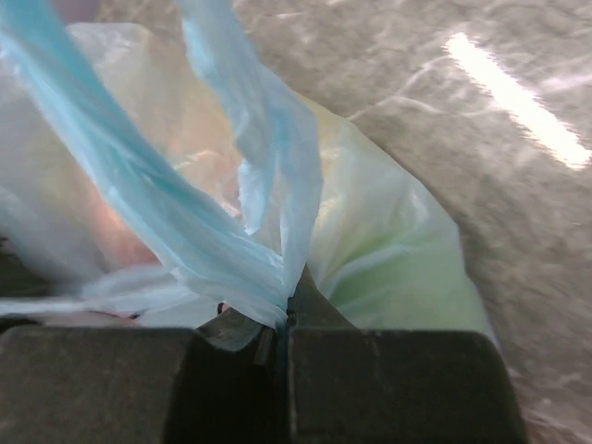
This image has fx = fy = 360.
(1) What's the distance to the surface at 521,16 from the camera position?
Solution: ~0.171 m
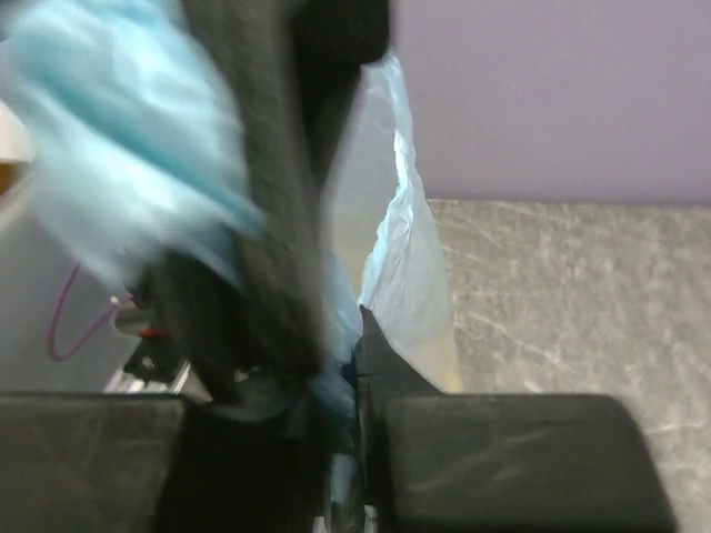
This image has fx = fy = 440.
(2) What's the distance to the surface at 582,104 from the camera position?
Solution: ~0.567 m
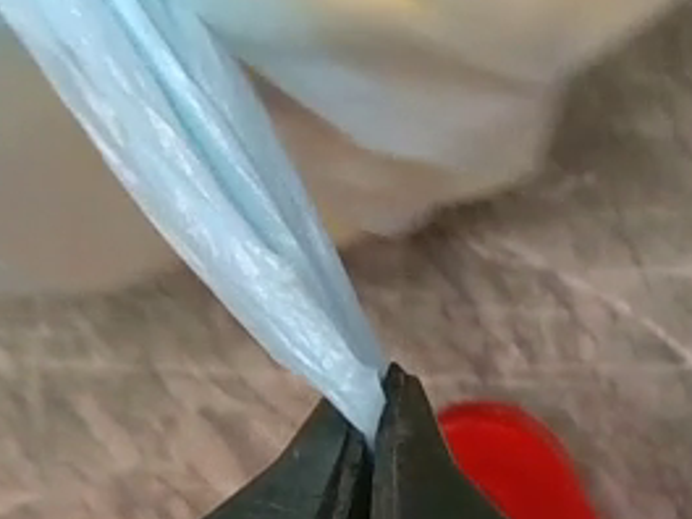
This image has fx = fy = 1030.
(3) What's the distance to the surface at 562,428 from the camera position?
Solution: ~0.272 m
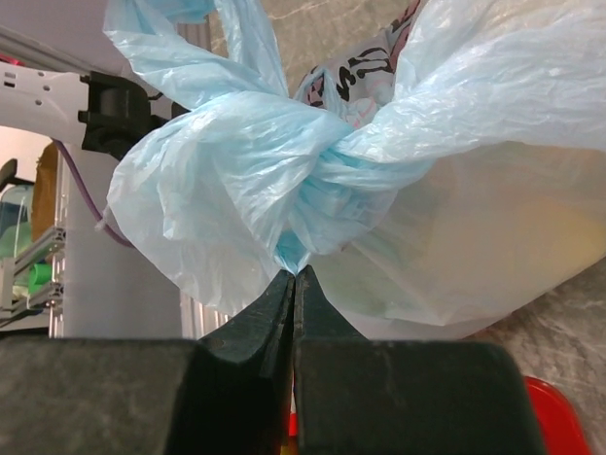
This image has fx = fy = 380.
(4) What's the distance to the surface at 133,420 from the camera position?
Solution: ~0.030 m
